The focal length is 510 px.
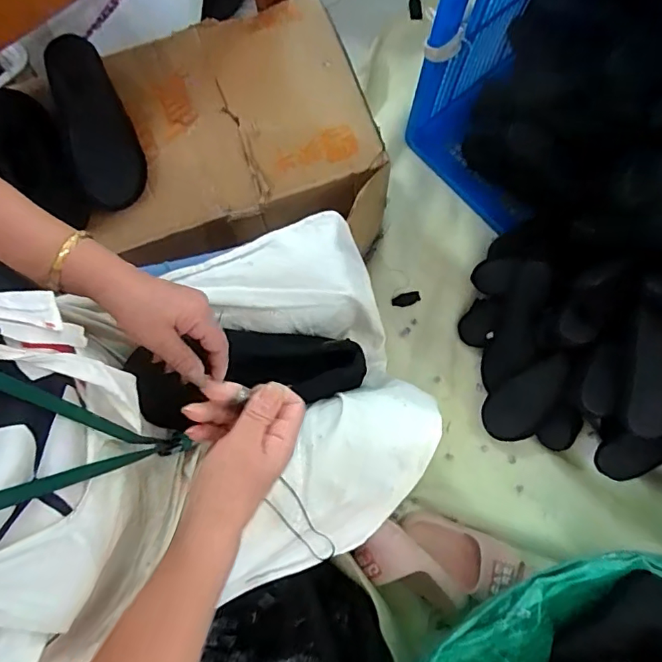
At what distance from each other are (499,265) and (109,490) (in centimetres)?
75.7

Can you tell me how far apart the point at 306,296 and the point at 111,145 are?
41.3cm

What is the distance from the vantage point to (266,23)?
2.490 feet

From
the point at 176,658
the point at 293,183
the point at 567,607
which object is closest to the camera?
the point at 176,658

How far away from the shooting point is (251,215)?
2.447ft

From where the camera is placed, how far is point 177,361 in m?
0.46

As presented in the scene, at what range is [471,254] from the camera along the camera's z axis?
98.4cm

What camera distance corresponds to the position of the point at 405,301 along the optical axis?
3.228 feet

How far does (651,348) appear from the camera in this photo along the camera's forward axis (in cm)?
75.6

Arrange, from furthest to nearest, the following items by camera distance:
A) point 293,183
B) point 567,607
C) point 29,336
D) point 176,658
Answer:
point 567,607 > point 293,183 > point 176,658 > point 29,336

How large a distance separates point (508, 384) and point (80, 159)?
76.0 centimetres

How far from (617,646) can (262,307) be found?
76.9 centimetres

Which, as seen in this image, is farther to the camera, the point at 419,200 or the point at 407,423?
the point at 419,200

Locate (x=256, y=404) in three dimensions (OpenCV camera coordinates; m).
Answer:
(-0.058, 0.057, 0.398)

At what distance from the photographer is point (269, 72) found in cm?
74.3

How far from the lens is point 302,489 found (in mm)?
502

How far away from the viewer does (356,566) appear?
817mm

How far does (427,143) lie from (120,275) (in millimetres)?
772

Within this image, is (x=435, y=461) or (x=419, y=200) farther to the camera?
(x=419, y=200)

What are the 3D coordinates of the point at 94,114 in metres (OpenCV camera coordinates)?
(-0.335, -0.307, 0.722)

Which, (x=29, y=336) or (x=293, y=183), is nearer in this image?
(x=29, y=336)

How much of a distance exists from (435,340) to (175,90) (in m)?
0.61

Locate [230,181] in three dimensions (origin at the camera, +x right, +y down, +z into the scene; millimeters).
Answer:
(-146, -217, 738)
